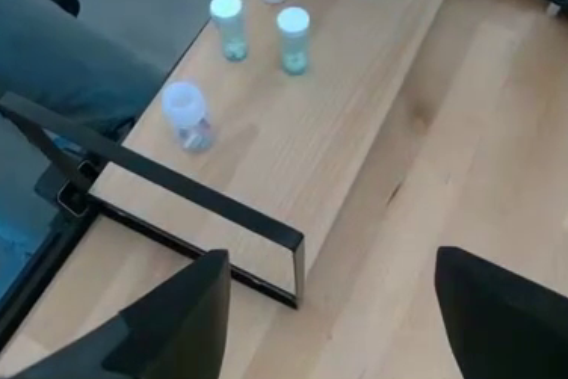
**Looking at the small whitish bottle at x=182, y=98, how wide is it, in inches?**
1.1 inches

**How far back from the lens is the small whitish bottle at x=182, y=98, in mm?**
368 millimeters

